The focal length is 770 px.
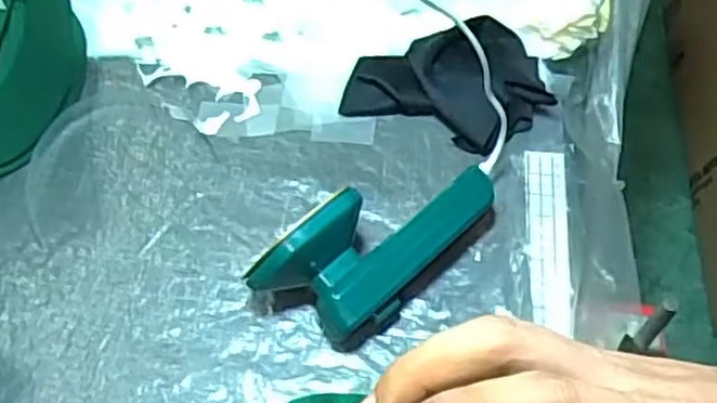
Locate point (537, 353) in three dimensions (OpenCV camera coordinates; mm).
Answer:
(54, 46, 230)

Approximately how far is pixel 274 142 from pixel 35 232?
0.663 feet

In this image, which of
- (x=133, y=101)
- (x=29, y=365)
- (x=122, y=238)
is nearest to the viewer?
(x=29, y=365)

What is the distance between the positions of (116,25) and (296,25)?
6.54 inches

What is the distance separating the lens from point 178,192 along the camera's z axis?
0.621 metres

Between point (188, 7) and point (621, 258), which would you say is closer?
point (621, 258)

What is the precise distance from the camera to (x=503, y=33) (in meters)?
0.691

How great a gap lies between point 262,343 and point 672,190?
4.209ft

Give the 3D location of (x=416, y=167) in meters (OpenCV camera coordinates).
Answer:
(0.048, -0.028, 0.628)

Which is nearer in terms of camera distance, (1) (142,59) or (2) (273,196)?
(2) (273,196)

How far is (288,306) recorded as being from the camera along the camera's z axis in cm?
56.7

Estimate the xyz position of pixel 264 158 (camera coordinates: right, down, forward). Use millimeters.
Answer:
(-78, -36, 637)

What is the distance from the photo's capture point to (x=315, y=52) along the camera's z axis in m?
0.692

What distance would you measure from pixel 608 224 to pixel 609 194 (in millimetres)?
42

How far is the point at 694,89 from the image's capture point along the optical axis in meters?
1.571

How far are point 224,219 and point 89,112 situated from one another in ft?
0.552

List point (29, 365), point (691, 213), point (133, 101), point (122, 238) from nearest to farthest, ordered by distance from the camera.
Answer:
point (29, 365), point (122, 238), point (133, 101), point (691, 213)

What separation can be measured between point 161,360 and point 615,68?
0.481 metres

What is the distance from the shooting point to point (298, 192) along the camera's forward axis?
2.031ft

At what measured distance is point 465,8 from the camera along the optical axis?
729 millimetres

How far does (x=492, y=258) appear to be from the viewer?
0.582 m

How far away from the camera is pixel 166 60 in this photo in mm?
685

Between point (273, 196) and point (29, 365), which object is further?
point (273, 196)
